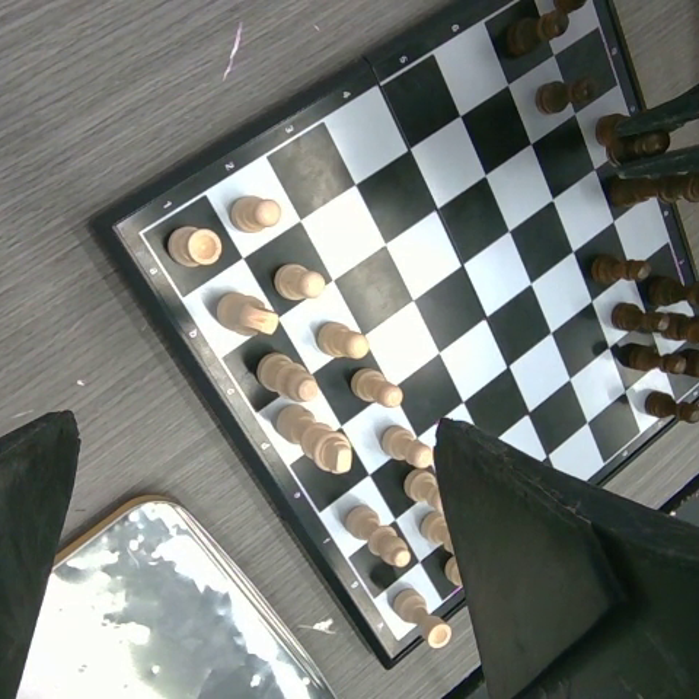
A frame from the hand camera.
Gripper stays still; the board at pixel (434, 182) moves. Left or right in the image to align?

left

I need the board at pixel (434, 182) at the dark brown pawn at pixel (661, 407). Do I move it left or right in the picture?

right

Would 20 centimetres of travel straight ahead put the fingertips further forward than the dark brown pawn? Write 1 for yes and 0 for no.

1

